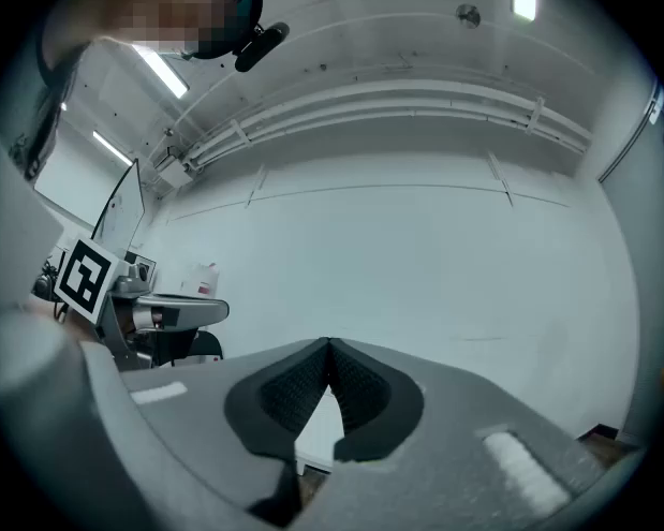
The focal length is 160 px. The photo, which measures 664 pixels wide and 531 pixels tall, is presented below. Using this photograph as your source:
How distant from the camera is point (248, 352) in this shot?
1024mm

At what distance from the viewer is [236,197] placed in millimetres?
1666

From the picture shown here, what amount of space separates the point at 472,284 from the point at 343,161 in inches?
57.93

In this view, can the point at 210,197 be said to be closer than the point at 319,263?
No

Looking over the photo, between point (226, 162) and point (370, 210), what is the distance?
265.2 centimetres

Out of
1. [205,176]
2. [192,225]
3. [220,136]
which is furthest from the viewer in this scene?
[205,176]

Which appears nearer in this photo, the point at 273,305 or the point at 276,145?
the point at 273,305

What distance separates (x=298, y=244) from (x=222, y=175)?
82.37 inches

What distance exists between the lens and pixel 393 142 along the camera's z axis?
4.345 ft

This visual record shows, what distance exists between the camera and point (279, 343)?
3.231 feet

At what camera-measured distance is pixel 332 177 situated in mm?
1322

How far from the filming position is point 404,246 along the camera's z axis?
0.961m

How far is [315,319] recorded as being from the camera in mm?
976

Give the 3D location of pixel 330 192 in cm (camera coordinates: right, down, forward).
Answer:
(-0.8, -60.5, 127.1)

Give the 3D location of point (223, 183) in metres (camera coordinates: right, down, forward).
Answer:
(-1.564, -1.171, 1.926)

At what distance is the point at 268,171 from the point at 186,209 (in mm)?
1796

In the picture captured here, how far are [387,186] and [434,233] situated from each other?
51.2 centimetres

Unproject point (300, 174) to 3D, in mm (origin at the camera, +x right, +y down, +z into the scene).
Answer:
(-318, -934, 1509)

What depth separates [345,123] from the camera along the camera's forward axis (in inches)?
63.06

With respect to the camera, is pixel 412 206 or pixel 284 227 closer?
pixel 412 206

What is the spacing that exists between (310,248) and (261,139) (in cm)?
136.8

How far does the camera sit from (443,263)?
0.860 metres

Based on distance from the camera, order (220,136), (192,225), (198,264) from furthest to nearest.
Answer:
(192,225), (220,136), (198,264)
